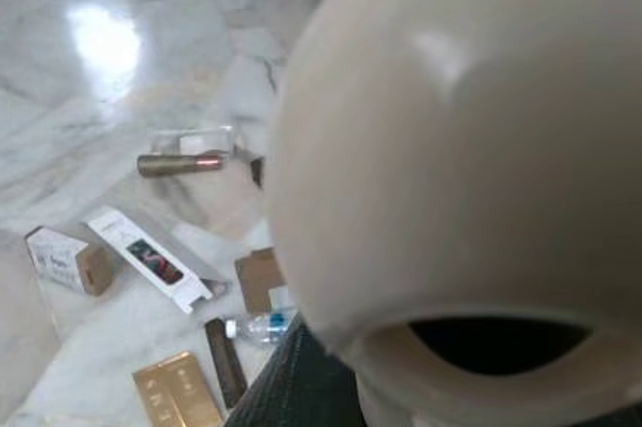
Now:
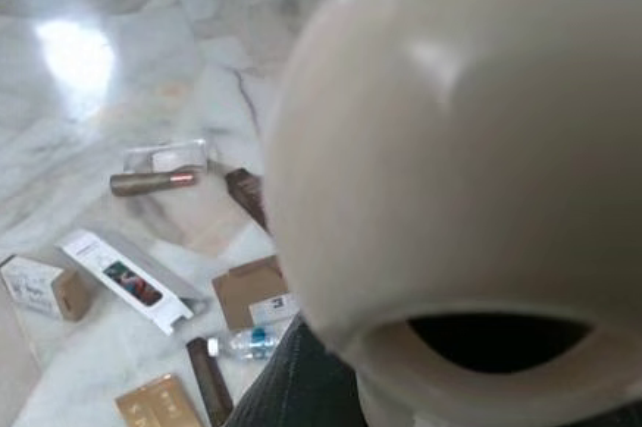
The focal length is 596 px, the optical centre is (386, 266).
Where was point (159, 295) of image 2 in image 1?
[180, 275]
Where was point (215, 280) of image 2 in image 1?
[237, 262]
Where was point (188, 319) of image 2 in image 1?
[208, 299]
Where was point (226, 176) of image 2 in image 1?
[252, 163]
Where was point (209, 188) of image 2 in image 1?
[234, 174]
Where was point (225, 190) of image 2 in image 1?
[249, 176]
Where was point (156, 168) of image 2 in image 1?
[183, 150]
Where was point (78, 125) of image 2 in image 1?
[108, 105]
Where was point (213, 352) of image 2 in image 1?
[231, 334]
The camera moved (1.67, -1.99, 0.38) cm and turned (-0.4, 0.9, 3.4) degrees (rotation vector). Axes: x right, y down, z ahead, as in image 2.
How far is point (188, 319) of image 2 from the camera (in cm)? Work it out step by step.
Match in image 1: (208, 299)
Lens distortion: small
Corrected for the turn = (208, 299) rotated by (0.4, -0.9, -3.4) degrees = (200, 306)
Shift in y = 306 - 319 = -13 px
Pixels from centre = 306 - 266 = 40 px
Depth = (focal length * move down - pixels from centre * move ahead) / shift = (596 * (-1.99) - 40 * 0.38) / (-13) = (-1186.04 - 15.2) / (-13) = -1201.24 / (-13) = 92.4 cm
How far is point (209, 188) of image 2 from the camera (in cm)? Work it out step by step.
Match in image 1: (234, 174)
Lens distortion: small
Corrected for the turn = (234, 174) rotated by (0.4, -0.9, -3.4) degrees = (218, 179)
Shift in x = 218 - 209 = 9 px, too small to triangulate
Depth: about 116.3 cm
